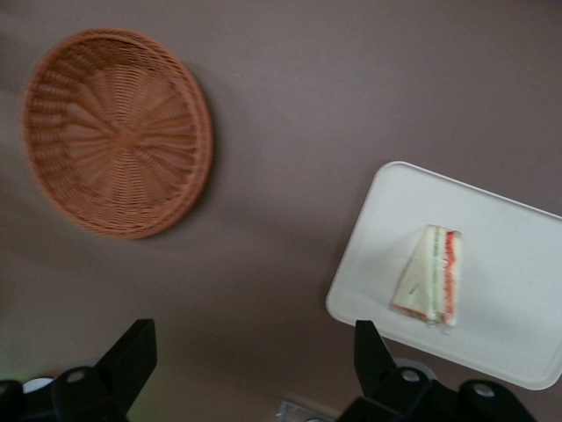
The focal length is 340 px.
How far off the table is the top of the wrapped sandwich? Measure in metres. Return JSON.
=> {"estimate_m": 0.110}
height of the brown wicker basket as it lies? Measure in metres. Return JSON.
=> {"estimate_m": 0.060}
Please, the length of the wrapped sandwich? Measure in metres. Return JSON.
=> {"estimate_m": 0.133}
